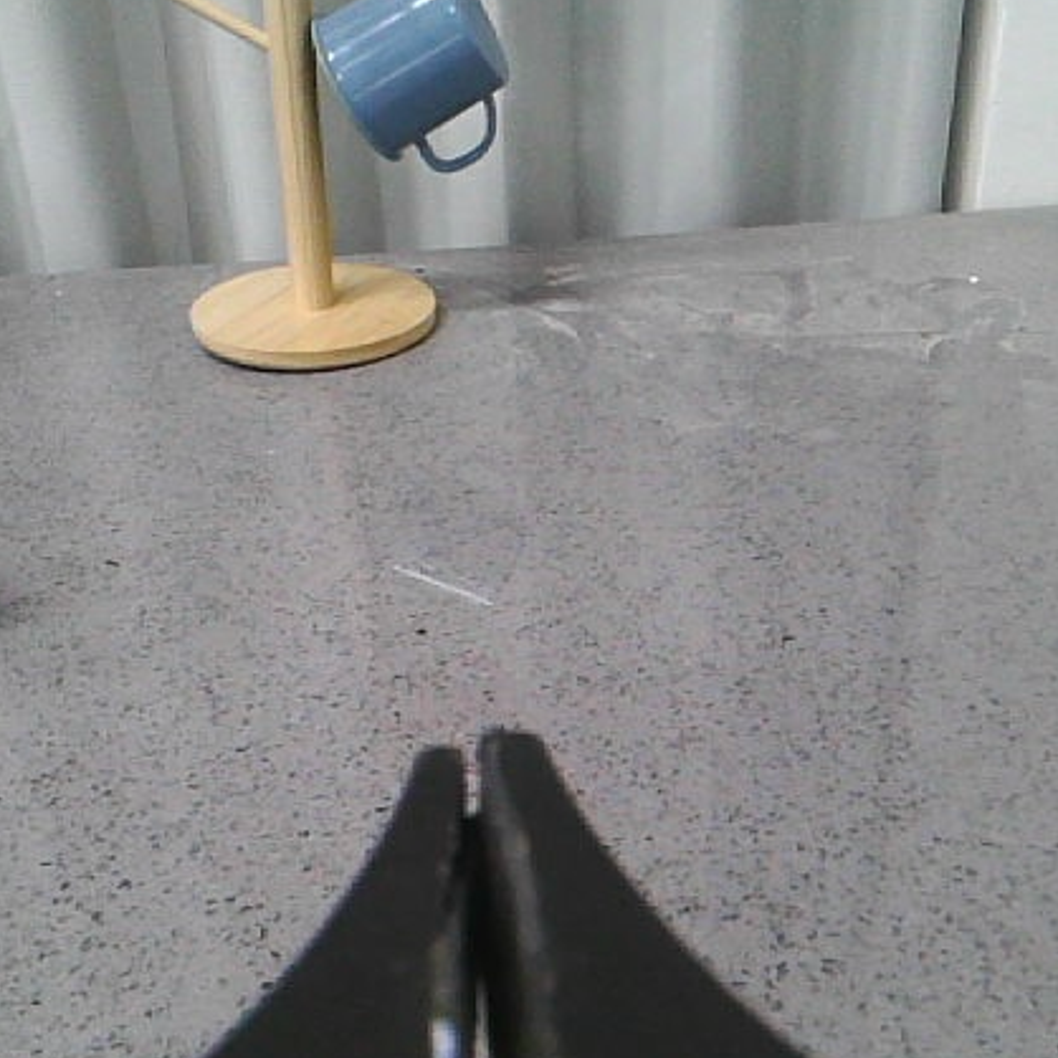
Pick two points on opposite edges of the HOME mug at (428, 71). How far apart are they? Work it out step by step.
Real size ~ 7.9 cm
Edge pixels: (353, 116), (495, 32)
Size in pixels = sqrt((495 - 353)**2 + (116 - 32)**2) = 165 px
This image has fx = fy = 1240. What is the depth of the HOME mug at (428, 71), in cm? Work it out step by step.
Distance from the camera = focal length * real size / size in pixels = 1240 * 7.9 / 165 = 59.4 cm
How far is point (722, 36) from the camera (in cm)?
72.8
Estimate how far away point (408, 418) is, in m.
0.538
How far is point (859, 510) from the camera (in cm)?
44.2
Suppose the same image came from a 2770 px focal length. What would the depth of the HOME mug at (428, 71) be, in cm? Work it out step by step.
Distance from the camera = focal length * real size / size in pixels = 2770 * 7.9 / 165 = 132.6 cm
